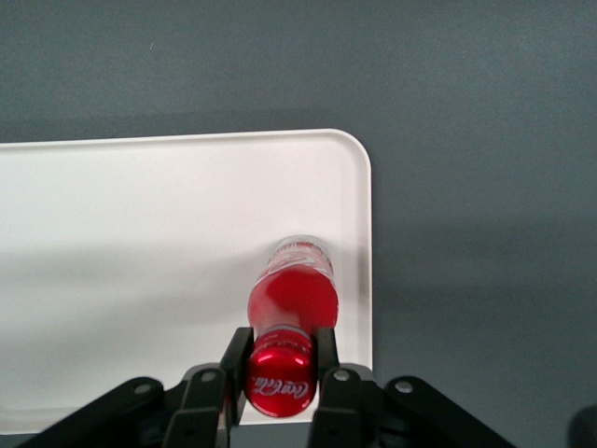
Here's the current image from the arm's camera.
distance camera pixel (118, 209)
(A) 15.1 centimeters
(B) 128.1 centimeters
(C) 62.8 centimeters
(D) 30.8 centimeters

D

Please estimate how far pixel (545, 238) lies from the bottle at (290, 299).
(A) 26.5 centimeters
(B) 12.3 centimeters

A

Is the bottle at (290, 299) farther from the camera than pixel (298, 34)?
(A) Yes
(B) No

B

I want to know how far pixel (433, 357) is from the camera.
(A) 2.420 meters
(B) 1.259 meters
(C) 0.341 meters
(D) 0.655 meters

C

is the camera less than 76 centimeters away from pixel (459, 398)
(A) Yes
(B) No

A

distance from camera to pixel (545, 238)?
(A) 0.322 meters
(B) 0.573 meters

A

